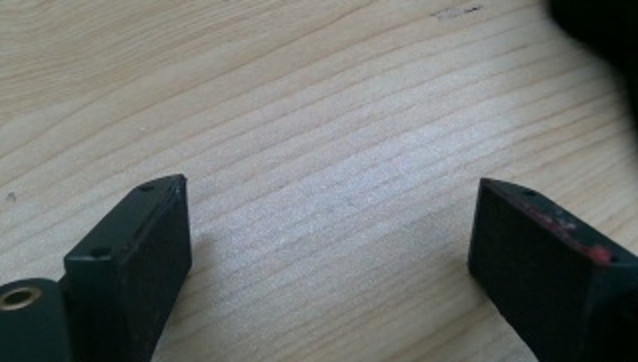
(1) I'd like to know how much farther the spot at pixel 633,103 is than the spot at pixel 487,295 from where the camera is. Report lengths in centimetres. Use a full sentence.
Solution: The depth gap between the spot at pixel 487,295 and the farther spot at pixel 633,103 is 3.1 cm.
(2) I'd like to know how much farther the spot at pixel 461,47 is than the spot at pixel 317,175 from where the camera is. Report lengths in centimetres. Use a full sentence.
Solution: The depth gap between the spot at pixel 317,175 and the farther spot at pixel 461,47 is 2.7 cm.
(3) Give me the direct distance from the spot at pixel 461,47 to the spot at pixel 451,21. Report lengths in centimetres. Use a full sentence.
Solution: The distance of the spot at pixel 461,47 from the spot at pixel 451,21 is about 1.2 cm.
